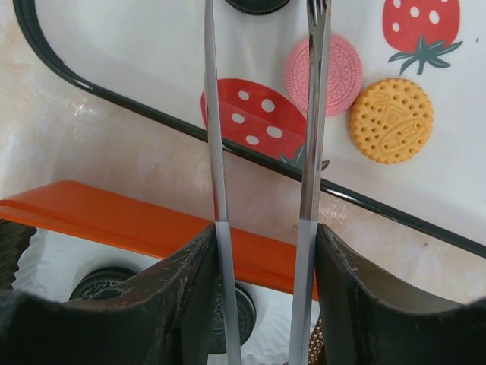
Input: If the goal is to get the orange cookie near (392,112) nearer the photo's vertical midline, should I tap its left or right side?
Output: Right.
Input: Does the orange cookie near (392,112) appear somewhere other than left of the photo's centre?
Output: Yes.
